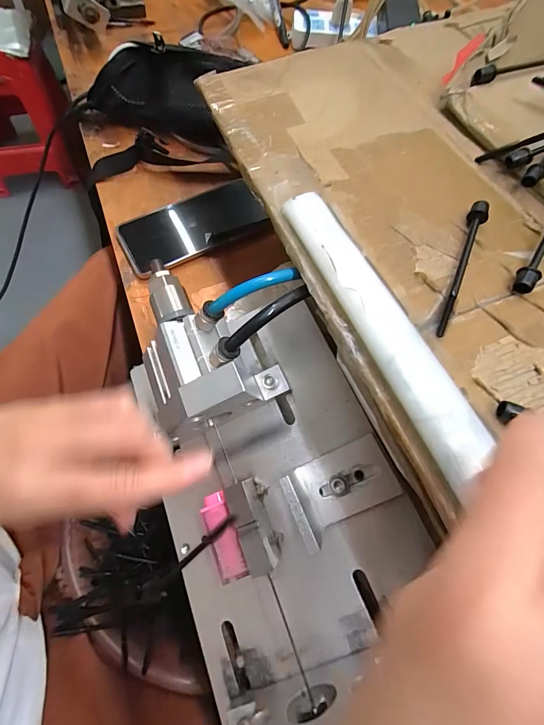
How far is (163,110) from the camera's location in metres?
0.39

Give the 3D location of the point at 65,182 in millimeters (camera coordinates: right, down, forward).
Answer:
(-855, -747, 1283)

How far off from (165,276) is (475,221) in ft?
0.69

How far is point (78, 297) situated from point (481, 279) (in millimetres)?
416

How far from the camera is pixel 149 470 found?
0.17 m

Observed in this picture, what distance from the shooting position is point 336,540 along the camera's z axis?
24.3cm

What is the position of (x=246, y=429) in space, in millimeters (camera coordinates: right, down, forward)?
(-21, 45, 266)

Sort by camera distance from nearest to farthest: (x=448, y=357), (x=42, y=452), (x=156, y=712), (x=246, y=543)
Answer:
(x=42, y=452)
(x=448, y=357)
(x=246, y=543)
(x=156, y=712)

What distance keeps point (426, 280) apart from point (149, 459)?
0.583 feet

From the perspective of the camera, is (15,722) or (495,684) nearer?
(495,684)

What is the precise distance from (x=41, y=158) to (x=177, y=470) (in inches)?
60.85

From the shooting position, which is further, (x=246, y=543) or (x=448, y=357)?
(x=246, y=543)

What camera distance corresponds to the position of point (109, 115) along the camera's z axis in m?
0.41

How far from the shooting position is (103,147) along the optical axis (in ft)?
1.32

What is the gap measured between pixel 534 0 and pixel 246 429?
38.2cm

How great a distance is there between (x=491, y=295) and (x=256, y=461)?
7.06 inches

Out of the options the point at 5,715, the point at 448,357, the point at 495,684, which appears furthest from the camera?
the point at 5,715

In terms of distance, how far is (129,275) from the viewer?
13.59 inches

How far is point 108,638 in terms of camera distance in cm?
39.2

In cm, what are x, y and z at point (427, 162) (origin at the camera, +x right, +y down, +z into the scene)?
(10.9, -14.5, 24.5)

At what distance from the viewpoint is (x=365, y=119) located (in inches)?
10.14

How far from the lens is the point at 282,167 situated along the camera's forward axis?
236 millimetres

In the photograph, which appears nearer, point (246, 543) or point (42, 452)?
point (42, 452)
